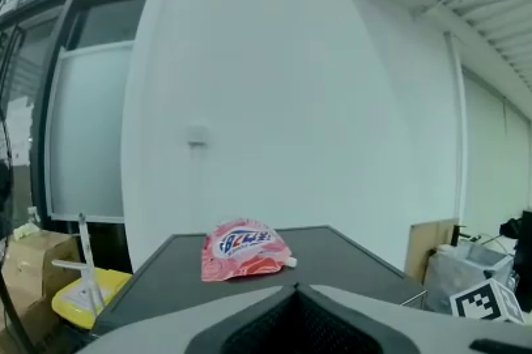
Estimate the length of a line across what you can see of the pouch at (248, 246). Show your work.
Real span: about 21.5 cm
Endpoints: (201, 255), (284, 241)
Apparent span = sqrt((284 - 201)^2 + (255 - 241)^2) = 84 px
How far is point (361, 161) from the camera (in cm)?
109.9
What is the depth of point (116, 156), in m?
1.032
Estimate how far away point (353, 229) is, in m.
1.130
